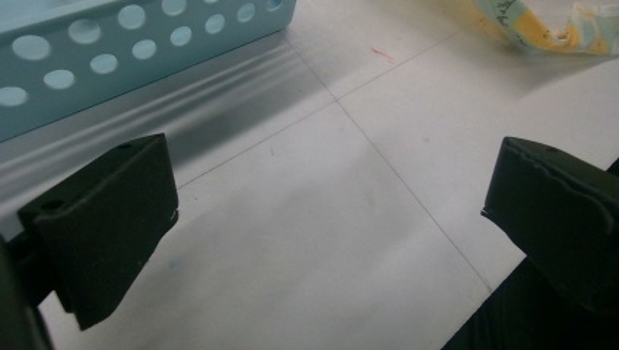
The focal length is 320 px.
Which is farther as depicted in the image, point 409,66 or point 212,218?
point 409,66

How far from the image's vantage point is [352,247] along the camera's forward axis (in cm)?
12.9

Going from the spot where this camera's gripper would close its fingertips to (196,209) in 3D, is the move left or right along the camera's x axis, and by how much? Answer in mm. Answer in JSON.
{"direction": "left", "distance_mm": 49}

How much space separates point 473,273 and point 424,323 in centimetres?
3.2

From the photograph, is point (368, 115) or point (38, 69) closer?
point (38, 69)

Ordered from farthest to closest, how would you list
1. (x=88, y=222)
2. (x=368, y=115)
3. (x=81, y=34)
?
(x=368, y=115) > (x=81, y=34) > (x=88, y=222)

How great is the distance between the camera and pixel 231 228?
0.404 ft

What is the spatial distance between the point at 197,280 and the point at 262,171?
4.9cm

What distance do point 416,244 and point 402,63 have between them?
98 millimetres

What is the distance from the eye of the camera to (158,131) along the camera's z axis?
0.13m

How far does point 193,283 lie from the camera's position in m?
0.11

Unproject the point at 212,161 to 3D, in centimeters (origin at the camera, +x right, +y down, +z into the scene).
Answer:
(-4.0, -0.6, 13.2)

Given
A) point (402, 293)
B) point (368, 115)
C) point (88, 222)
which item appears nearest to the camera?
point (88, 222)

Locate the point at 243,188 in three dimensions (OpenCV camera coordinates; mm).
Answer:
(-27, 6, 130)

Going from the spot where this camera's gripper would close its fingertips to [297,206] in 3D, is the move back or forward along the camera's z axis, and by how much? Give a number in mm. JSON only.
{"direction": "forward", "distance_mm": 23}

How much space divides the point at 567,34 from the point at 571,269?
0.19m

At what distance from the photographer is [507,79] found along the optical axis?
182mm

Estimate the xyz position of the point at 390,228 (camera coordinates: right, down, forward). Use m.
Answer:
(0.034, 0.023, 0.135)

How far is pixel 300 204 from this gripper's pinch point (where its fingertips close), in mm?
31

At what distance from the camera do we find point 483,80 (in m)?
0.18

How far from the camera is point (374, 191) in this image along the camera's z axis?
0.14m

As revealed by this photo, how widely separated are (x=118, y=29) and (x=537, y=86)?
21.4 cm

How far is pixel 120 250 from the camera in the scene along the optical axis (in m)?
0.07

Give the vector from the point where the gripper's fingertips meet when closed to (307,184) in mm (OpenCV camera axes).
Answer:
(-6, 9, 28)

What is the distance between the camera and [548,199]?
6.7 centimetres

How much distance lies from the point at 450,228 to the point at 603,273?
0.08 m
